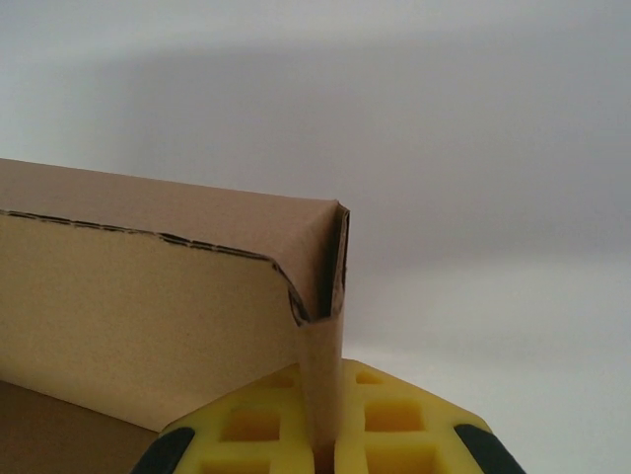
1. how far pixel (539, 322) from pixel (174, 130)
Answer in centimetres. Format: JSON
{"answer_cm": 20.6}
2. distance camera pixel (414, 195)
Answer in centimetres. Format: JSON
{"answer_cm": 18.7}
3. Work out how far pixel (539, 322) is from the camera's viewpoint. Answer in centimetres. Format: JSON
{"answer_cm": 17.2}
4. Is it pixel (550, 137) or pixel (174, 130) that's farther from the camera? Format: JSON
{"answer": "pixel (174, 130)"}
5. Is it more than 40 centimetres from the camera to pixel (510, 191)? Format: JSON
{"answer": false}
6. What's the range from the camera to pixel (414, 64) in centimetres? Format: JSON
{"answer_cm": 19.4}
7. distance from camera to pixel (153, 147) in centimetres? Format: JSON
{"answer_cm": 21.0}
